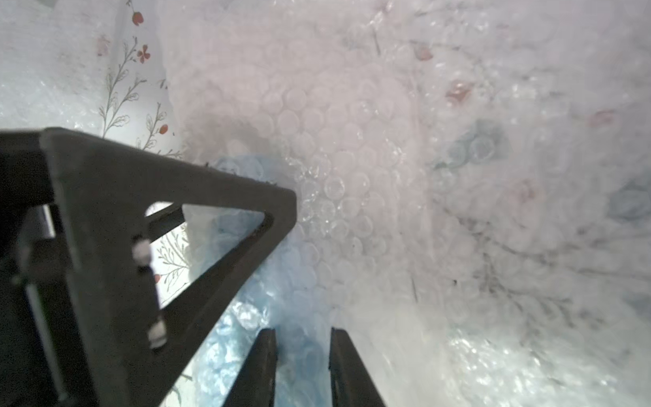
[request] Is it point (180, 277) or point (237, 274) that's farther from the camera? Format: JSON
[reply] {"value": "point (180, 277)"}
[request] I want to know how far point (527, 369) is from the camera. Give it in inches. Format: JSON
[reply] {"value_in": 4.9}
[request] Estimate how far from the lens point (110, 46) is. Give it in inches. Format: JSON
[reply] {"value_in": 7.4}
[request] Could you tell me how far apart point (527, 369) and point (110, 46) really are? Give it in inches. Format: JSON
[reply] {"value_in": 12.4}
